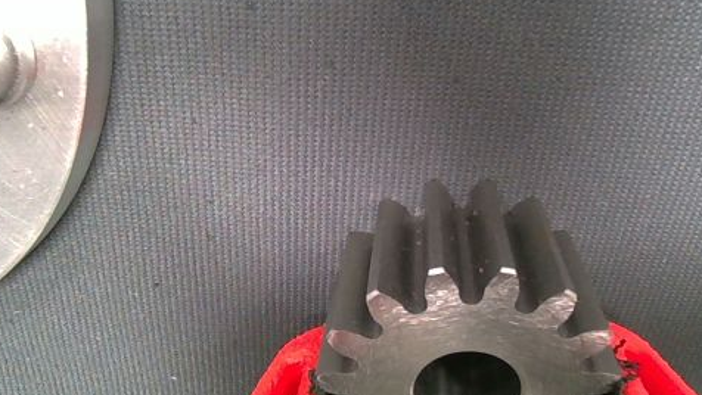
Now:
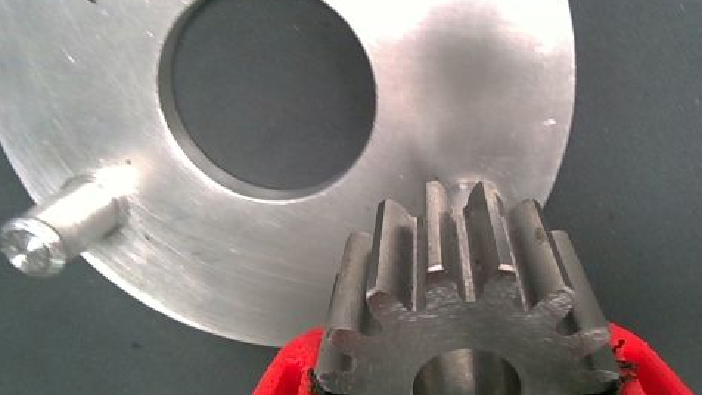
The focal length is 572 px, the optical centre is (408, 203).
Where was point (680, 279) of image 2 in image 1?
[423, 82]
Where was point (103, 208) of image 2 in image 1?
out of view
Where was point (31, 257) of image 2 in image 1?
out of view
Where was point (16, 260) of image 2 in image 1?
out of view
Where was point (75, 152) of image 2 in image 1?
out of view
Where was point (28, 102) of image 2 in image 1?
out of view
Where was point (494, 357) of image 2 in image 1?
on the gripper
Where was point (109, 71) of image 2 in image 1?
out of view
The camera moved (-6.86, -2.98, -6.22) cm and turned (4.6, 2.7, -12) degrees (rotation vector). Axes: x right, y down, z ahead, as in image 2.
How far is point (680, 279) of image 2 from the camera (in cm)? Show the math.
Match in image 1: (423, 82)
Lens distortion: small
Without the rotation = (423, 82) rotated by (-4.6, -2.7, 12) degrees = (416, 132)
Disparity in x = 416 - 680 = -264 px
Pixels from centre = 416 - 408 = 8 px
Depth = (focal length * move right - pixels from centre * move ahead) / disparity = (572 * (-6.86) - 8 * (-6.22)) / (-264) = (-3923.92 - (-49.76)) / (-264) = -3874.16 / (-264) = 14.7 cm
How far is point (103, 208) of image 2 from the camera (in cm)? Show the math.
Match in image 1: out of view, so can't triangulate
Estimated depth: about 13.5 cm
